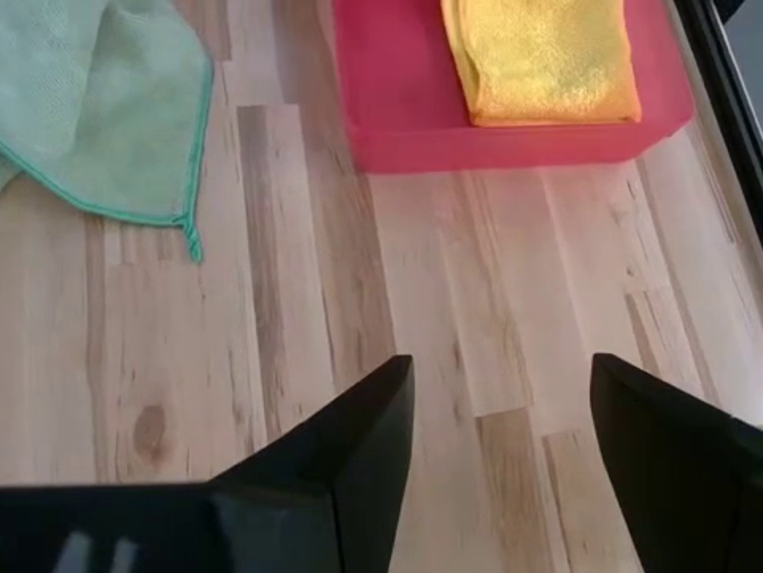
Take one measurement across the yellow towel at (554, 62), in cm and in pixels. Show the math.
Physical span ≈ 14.3 cm
Opposite edges: (457, 62), (631, 62)
Span in pixels = 631 - 457 = 174 px
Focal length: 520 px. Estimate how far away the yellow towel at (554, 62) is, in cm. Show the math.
Distance = focal length * physical span / span in pixels = 520 * 14.3 / 174 = 42.7 cm
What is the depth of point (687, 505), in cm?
6.9
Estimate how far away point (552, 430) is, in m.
0.356
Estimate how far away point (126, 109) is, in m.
0.351
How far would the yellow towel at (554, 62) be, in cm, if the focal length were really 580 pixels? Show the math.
Distance = focal length * physical span / span in pixels = 580 * 14.3 / 174 = 47.7 cm
